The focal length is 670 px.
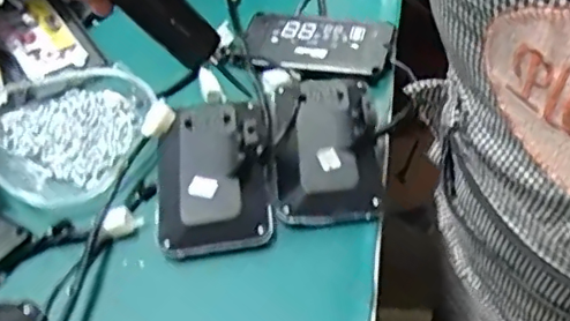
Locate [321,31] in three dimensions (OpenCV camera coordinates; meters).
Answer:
(0.041, -0.135, 0.718)

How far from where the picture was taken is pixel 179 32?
0.471 metres

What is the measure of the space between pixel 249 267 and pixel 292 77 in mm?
209

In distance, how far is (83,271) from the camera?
1.852 feet

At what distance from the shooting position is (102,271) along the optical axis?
0.568 metres

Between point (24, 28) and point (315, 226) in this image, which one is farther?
point (24, 28)

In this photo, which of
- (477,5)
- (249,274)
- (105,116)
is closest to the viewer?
(477,5)

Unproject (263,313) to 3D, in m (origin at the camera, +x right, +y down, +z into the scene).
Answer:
(-0.015, 0.124, 0.549)

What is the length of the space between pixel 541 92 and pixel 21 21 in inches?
23.19

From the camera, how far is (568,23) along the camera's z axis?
0.243 m

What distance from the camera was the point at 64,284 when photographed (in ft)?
1.819

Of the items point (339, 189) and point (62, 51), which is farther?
point (62, 51)

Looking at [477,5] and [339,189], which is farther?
[339,189]

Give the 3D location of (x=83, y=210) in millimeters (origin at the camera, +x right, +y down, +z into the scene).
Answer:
(-164, 43, 601)

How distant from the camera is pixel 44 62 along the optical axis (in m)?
0.711

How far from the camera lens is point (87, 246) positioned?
57.6 cm

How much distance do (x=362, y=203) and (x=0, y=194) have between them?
0.297 meters

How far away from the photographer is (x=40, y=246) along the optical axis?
59.1 cm

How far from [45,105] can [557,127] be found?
0.523 m

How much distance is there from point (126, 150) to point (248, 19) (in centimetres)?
20.3

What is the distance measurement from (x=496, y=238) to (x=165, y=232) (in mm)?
283

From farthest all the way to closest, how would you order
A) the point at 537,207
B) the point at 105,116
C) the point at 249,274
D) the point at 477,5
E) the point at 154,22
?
1. the point at 105,116
2. the point at 249,274
3. the point at 154,22
4. the point at 537,207
5. the point at 477,5

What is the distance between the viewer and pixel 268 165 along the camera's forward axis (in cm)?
60.5
